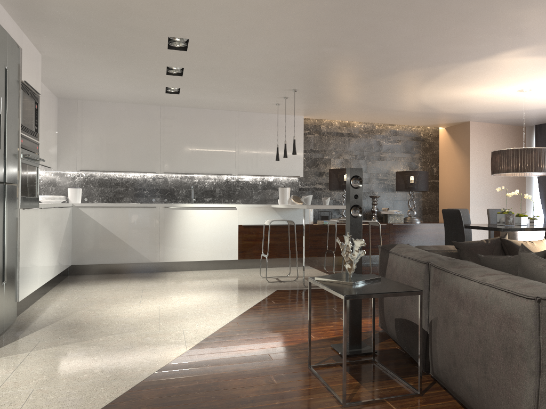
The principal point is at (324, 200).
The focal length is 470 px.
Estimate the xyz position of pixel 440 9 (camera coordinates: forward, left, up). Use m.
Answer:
(3.55, -0.88, 1.44)

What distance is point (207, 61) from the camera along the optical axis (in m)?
4.90

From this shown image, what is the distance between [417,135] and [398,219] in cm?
180

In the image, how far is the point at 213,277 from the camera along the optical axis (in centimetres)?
643

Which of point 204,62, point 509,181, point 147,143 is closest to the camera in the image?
point 204,62

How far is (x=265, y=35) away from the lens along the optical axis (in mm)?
4129

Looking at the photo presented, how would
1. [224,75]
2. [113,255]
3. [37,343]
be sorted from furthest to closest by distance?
1. [113,255]
2. [224,75]
3. [37,343]

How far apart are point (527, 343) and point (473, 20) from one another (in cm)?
284

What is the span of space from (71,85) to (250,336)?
4.34m

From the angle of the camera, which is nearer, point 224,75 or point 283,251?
point 224,75

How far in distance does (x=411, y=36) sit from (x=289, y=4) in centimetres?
122

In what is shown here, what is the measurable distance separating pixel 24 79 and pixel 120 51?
88 centimetres

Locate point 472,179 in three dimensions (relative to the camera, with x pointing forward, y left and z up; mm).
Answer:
(8302, -2612, 356)

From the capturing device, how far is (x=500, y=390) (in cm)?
191

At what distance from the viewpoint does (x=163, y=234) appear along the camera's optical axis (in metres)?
6.83

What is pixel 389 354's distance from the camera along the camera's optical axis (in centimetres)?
317

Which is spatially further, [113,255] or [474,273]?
[113,255]

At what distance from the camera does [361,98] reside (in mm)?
6586

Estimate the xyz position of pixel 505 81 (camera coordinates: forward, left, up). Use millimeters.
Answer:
(5599, -2164, 1418)

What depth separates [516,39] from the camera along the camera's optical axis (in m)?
4.19

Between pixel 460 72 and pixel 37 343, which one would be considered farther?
pixel 460 72

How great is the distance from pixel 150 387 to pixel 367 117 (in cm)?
618

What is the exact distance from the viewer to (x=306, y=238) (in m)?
7.56
